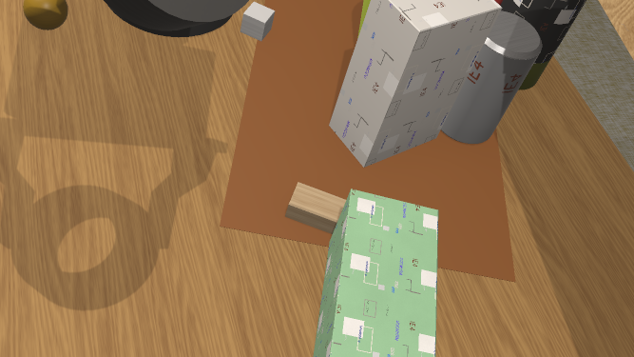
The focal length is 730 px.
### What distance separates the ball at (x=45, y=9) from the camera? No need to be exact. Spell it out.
Sixty-seven centimetres

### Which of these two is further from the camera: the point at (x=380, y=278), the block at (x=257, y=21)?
The block at (x=257, y=21)

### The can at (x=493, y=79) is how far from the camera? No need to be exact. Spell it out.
Sixty-six centimetres

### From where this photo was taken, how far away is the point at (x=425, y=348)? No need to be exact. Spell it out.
Forty-nine centimetres

